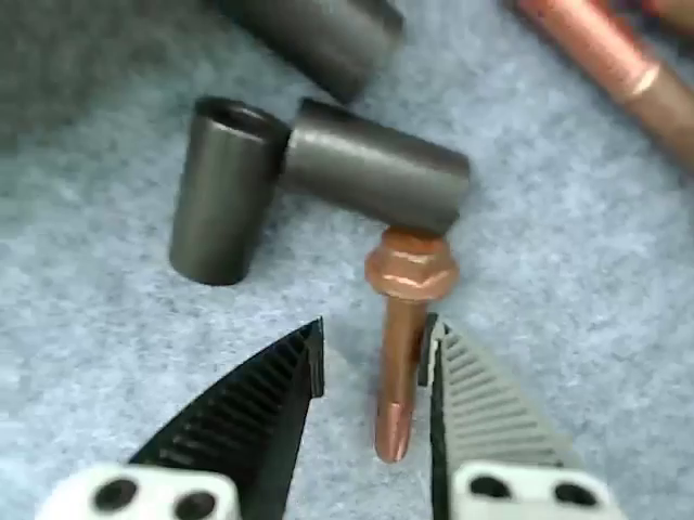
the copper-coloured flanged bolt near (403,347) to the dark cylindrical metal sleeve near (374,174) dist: 47 mm.
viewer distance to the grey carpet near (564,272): 111 mm.
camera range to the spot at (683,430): 139 mm.
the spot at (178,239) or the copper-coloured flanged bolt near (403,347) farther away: The copper-coloured flanged bolt near (403,347).
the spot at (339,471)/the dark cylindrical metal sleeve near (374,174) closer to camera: The dark cylindrical metal sleeve near (374,174).
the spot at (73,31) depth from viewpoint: 83 mm.
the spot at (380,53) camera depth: 73 mm.
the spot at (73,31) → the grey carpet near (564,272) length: 108 mm.
